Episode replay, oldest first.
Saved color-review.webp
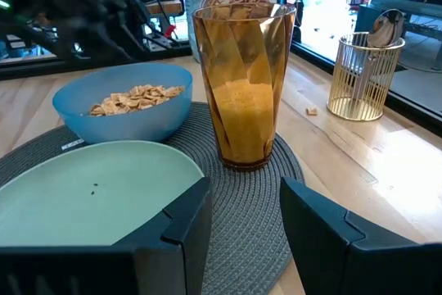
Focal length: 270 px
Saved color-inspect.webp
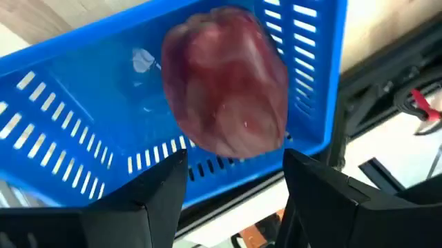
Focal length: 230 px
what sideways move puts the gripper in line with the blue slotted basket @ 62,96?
Roughly 10.8 centimeters left.
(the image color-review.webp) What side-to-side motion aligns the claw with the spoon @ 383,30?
It's 17.4 centimeters right.
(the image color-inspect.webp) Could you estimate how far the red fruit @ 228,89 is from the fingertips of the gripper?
That's about 3.6 centimeters.
